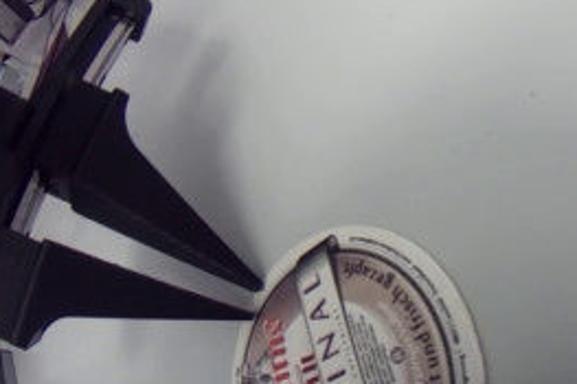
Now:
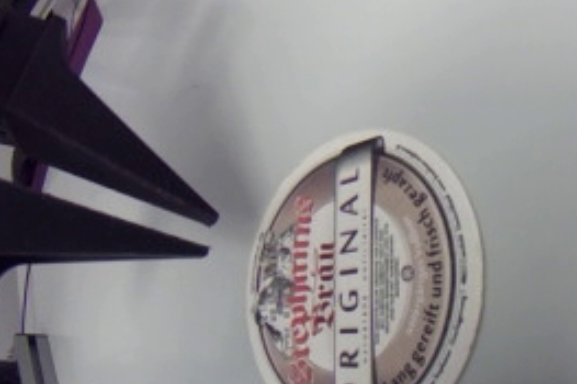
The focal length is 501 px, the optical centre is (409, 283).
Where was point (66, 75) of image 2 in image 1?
moved
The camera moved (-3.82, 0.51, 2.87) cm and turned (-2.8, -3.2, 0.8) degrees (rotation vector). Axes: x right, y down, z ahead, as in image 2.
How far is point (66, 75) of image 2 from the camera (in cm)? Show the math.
Same point in image 1: it moved, so can't triangulate
Estimated depth ≈ 10.5 cm
